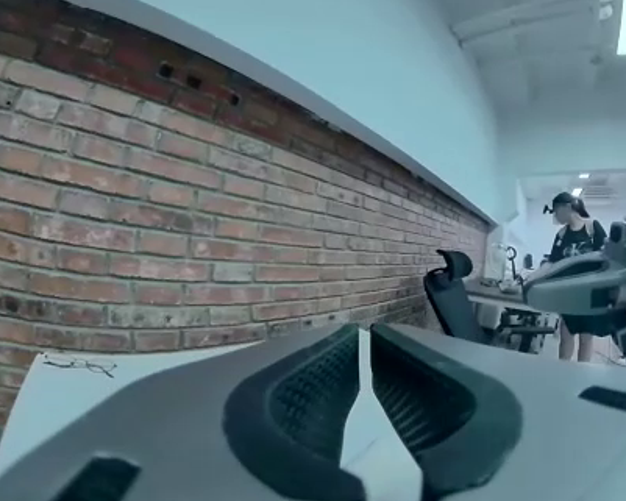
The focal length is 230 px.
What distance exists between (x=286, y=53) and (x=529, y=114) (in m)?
3.033

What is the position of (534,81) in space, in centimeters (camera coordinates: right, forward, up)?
(231.2, 139.6, 177.4)

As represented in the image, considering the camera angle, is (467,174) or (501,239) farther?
(501,239)

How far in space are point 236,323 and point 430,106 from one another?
1239 millimetres

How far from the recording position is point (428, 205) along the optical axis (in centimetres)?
126.1

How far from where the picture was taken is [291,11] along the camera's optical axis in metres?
0.458

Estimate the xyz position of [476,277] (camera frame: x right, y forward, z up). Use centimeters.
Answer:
(162.7, 201.9, -32.1)

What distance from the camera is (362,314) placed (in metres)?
1.006

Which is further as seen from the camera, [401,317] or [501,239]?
[501,239]

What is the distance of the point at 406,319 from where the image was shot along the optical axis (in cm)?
125.1

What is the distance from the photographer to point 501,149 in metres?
2.012

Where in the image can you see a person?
(575, 233)

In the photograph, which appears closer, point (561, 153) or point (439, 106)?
point (439, 106)

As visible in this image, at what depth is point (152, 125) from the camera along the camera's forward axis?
18.59 inches

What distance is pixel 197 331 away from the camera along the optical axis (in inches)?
24.16

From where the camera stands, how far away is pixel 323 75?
22.06 inches

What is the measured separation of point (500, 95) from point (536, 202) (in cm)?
341.1

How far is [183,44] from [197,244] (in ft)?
1.605
